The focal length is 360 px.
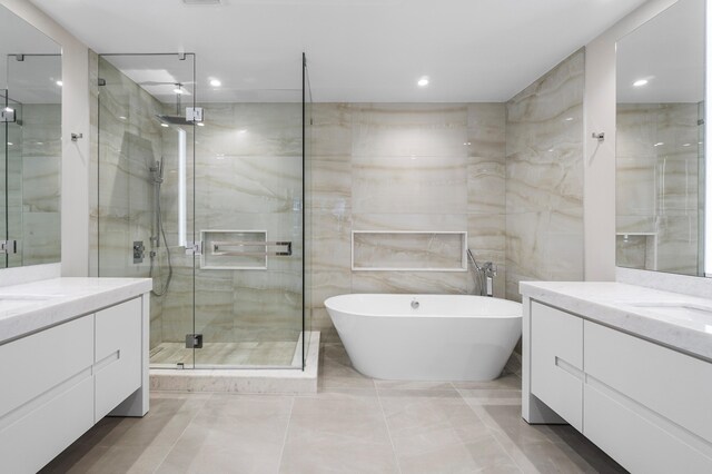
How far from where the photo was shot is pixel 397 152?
11.4ft

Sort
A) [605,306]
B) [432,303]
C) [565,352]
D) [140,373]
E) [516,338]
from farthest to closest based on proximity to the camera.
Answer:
[432,303]
[516,338]
[140,373]
[565,352]
[605,306]

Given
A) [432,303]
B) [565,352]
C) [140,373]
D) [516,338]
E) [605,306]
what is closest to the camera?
[605,306]

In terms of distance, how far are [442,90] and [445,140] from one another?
1.61ft

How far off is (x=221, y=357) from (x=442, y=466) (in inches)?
68.1

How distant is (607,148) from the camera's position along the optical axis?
2201mm

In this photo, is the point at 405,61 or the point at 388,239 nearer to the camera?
the point at 405,61

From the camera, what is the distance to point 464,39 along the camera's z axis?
2.31m

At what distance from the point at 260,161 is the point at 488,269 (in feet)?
7.33

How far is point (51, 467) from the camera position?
165cm

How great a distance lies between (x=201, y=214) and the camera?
2.76 metres

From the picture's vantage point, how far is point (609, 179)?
2209 millimetres

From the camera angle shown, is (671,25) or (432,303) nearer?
(671,25)

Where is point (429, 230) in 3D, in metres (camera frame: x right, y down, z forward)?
(0.72, -0.06, 3.48)

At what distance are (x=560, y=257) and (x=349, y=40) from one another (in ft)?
6.94

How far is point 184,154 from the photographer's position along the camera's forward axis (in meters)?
2.76

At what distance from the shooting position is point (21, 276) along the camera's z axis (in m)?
1.91

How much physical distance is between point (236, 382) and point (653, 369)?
2.24 m

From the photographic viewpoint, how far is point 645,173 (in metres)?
1.95

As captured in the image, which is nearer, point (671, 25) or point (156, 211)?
point (671, 25)

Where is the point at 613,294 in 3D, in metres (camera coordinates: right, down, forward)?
(1.23, 0.27, 1.72)

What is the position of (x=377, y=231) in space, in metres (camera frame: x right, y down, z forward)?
(0.21, -0.05, 3.46)

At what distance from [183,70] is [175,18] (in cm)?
60
